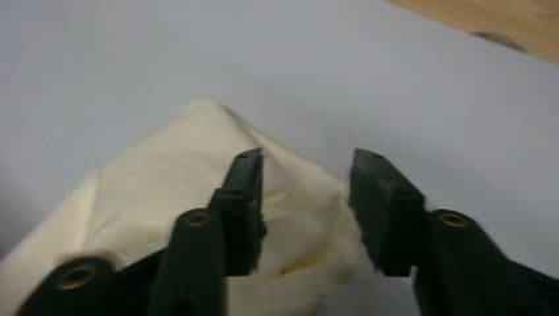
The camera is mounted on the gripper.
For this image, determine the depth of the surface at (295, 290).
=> 105 millimeters
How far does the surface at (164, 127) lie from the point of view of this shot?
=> 170 millimeters
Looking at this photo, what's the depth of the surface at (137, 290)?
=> 61 millimeters
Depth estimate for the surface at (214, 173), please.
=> 143 millimeters
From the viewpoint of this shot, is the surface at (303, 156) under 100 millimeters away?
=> no
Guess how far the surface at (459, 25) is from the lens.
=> 218 millimeters
